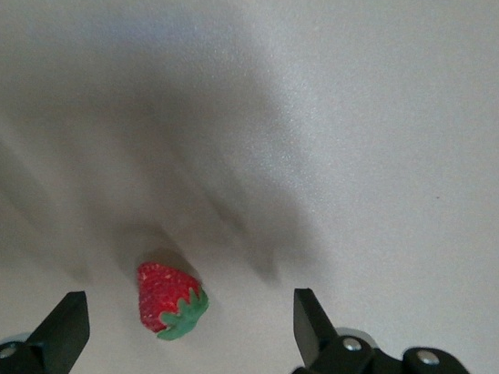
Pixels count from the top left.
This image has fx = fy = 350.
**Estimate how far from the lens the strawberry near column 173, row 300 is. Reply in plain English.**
From where the picture was taken, the strawberry near column 173, row 300 is about 155 mm away.

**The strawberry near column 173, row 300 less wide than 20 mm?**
No

